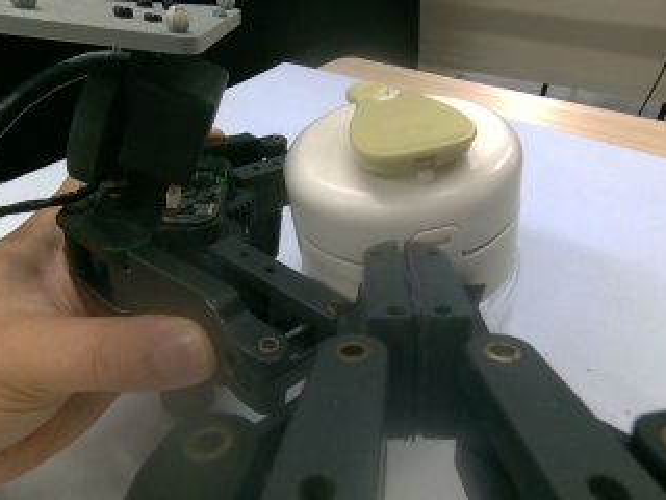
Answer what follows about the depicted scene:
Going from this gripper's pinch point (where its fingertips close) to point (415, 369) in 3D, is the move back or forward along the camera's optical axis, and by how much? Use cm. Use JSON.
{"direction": "back", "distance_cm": 3.3}

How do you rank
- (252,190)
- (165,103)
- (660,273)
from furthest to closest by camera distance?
(660,273)
(252,190)
(165,103)

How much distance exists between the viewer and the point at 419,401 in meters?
0.080

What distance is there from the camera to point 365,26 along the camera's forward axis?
43.31 inches

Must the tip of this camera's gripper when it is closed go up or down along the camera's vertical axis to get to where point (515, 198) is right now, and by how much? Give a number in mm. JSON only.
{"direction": "up", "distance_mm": 21}

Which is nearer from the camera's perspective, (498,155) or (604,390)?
(498,155)

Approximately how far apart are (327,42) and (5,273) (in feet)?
3.319

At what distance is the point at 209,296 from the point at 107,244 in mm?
35

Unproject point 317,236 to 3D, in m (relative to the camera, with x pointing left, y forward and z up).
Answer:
(0.004, 0.136, 0.004)

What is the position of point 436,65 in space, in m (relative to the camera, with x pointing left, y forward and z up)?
(-0.366, 1.577, 0.652)

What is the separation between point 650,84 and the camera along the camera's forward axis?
1.174 meters

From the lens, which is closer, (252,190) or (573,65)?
(252,190)

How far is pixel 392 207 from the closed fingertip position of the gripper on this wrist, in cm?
2.1

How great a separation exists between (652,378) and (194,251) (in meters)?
0.195

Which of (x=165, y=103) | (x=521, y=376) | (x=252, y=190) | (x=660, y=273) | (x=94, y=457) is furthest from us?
(x=660, y=273)

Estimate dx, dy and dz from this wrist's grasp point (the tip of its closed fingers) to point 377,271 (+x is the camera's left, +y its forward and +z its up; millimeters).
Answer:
(7, -20, 2)

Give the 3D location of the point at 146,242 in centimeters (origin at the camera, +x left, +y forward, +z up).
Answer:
(5.0, 12.6, 0.2)

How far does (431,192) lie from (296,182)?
1.64 inches

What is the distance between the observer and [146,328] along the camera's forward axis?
0.117m

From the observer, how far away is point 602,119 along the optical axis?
402mm

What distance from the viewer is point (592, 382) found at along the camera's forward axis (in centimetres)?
19.1

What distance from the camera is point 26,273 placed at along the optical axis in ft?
0.476

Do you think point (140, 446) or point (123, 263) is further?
point (140, 446)

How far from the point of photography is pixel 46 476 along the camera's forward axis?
20.3 cm

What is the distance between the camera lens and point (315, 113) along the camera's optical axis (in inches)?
17.43

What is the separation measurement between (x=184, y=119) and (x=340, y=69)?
51.0 cm

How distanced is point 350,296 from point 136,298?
59 millimetres
